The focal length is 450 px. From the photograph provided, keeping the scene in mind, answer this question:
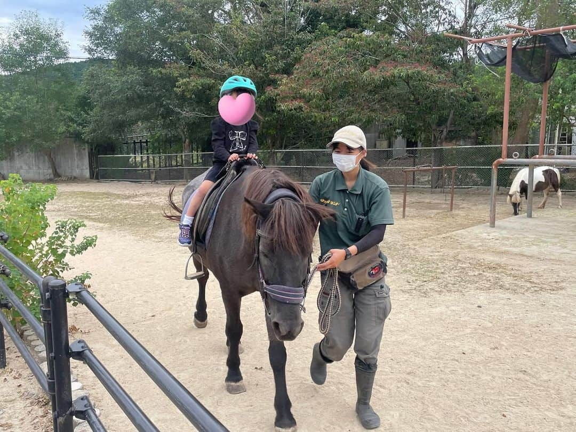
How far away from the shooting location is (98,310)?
158cm

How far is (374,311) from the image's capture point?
2580mm

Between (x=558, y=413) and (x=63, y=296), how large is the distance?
280 cm

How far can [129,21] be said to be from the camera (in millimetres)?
18484

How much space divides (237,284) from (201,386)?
826mm

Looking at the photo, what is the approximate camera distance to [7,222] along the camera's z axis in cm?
373

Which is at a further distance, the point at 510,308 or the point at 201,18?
the point at 201,18

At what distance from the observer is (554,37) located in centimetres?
819

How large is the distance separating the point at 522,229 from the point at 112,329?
8.52m

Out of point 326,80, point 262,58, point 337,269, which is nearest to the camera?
point 337,269

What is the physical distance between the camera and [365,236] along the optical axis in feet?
8.15

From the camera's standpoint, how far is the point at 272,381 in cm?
317

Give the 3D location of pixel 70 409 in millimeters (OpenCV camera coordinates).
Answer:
(-852, 761, 1768)

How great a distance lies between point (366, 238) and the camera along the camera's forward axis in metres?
2.46

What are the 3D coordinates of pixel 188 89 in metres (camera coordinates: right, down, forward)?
(-3.71, -4.69, 16.72)

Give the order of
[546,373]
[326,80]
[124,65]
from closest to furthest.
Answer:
[546,373]
[326,80]
[124,65]

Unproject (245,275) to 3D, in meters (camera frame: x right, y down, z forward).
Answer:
(-0.26, 0.37, 2.78)

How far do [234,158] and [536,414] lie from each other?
2532mm

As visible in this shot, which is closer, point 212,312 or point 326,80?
point 212,312

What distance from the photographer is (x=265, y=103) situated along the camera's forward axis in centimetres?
1619

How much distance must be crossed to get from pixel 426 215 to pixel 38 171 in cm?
2275

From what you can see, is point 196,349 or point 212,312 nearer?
point 196,349

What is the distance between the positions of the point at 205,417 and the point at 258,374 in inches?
92.4
